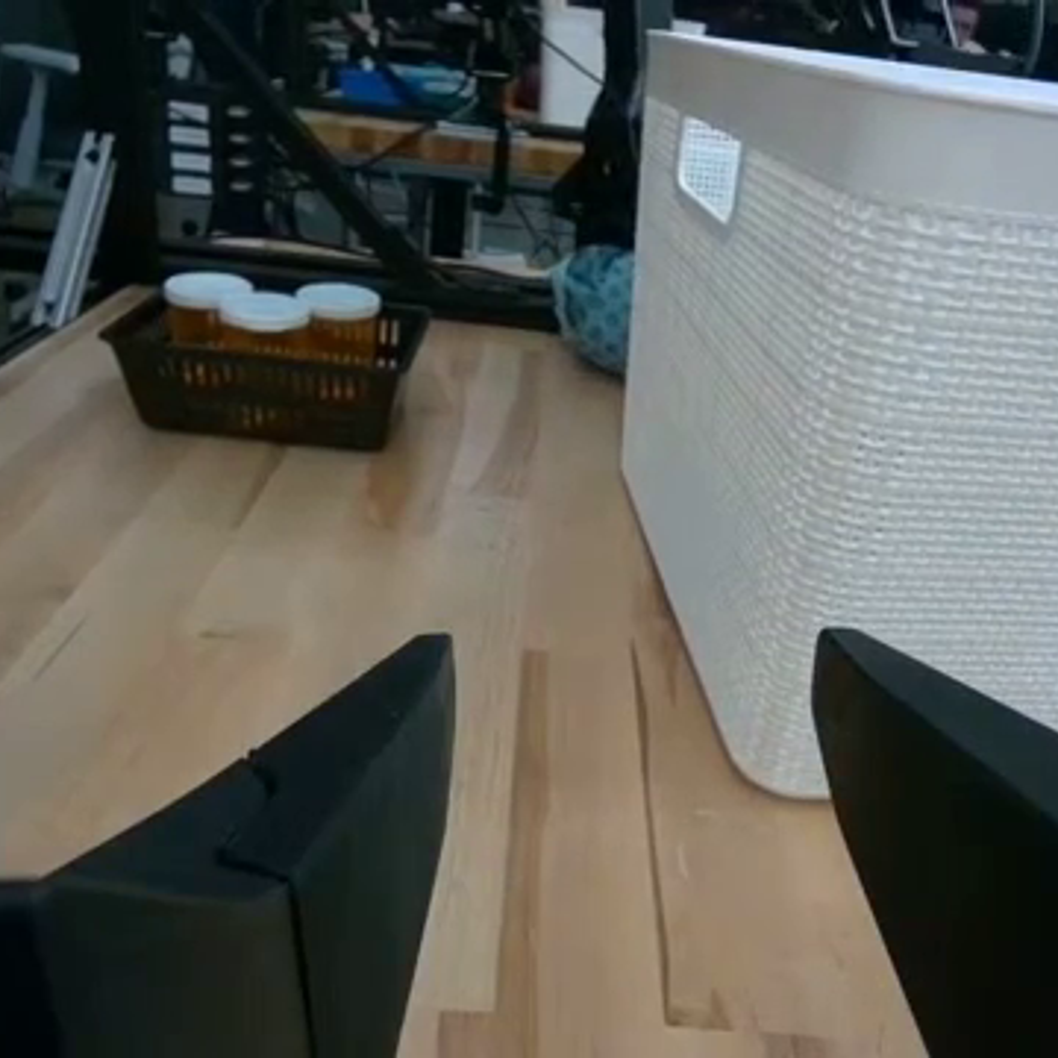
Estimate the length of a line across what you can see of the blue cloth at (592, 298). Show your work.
True size: about 8.3 cm
Edge pixels: (592, 248), (592, 362)
Apparent size = 362 - 248 = 114 px
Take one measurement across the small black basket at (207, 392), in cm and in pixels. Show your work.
True size: about 14.1 cm
Edge pixels: (120, 368), (399, 378)
Apparent size = sqrt((399 - 120)^2 + (378 - 368)^2) = 279 px
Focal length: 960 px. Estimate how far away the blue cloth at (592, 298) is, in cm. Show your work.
Distance from the camera = focal length * true size / apparent size = 960 * 8.3 / 114 = 69.9 cm
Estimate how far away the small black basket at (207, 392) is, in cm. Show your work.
Distance from the camera = focal length * true size / apparent size = 960 * 14.1 / 279 = 48.5 cm
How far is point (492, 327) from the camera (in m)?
0.749
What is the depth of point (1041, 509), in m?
0.226
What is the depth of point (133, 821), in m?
0.282
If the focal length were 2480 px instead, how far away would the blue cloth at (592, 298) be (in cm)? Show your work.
Distance from the camera = focal length * true size / apparent size = 2480 * 8.3 / 114 = 180.6 cm
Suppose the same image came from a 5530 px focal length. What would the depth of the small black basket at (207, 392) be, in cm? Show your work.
Distance from the camera = focal length * true size / apparent size = 5530 * 14.1 / 279 = 279.5 cm
